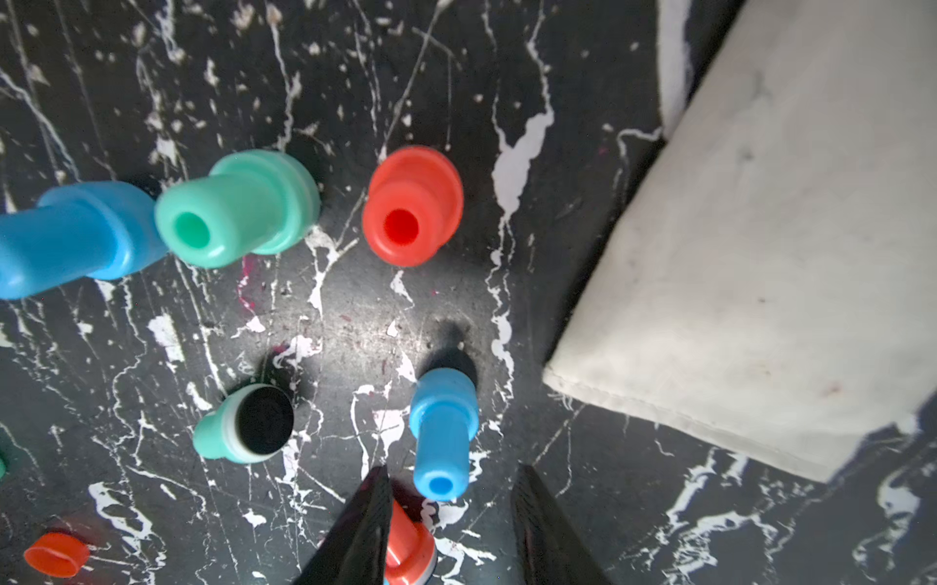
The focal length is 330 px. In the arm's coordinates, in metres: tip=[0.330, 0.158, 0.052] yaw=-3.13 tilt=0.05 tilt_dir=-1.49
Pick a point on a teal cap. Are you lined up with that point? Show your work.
Teal cap: at (238, 212)
Going straight down, the gripper lands at: (457, 462)
Error right in the picture ≈ -0.049 m
Error up in the picture ≈ 0.071 m
Picture right, in the arm's axes = (cos(yaw), sin(yaw)) = (cos(-3.13), sin(-3.13)) = (-1.000, -0.012)
Picture up, in the arm's axes = (-sin(yaw), cos(yaw)) = (0.012, -1.000)
Move = error right × picture right + error up × picture up = -0.049 × (-1.000, -0.012) + 0.071 × (0.012, -1.000) = (0.050, -0.070) m
Goal = tip + move = (0.330, 0.158) + (0.050, -0.070) = (0.380, 0.088) m
Length of the move = √(0.050² + (-0.070)²) = 0.086 m
Lined up (within 0.02 m)? 0.086 ≥ 0.02, so no
